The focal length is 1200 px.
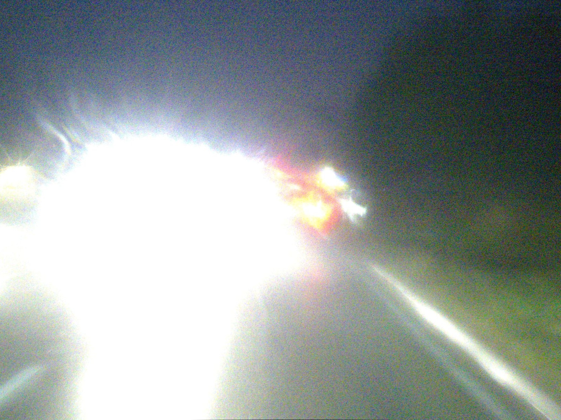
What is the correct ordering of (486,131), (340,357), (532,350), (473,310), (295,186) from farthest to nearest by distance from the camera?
(486,131)
(295,186)
(473,310)
(340,357)
(532,350)

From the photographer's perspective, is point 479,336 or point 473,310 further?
point 473,310

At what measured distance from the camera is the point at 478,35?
29405mm

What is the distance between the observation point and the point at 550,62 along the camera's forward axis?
95.5 ft

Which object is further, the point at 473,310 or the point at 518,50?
the point at 518,50

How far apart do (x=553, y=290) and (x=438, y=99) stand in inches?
645

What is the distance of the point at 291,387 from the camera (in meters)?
8.70

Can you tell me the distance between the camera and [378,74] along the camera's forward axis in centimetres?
3769

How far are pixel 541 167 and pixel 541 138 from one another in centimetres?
74

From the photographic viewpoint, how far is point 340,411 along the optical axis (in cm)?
798

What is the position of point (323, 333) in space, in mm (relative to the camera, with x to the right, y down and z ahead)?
(421, 1212, 11838)

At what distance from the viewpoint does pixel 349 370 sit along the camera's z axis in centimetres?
964

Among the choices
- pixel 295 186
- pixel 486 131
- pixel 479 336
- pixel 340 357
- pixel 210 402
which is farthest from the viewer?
pixel 486 131

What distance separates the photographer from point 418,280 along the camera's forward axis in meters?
16.6

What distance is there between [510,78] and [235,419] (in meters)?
22.2

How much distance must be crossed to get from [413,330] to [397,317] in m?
1.03

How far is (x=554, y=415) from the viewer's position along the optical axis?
789 cm

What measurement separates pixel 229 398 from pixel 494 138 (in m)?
22.1

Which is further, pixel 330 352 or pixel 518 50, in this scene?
pixel 518 50

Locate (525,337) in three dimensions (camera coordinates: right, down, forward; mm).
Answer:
(2129, 1100, 10425)

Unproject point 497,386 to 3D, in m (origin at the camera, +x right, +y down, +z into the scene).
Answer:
(1.66, 1.35, 9.19)

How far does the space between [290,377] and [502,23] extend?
21491 millimetres

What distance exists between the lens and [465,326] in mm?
11908
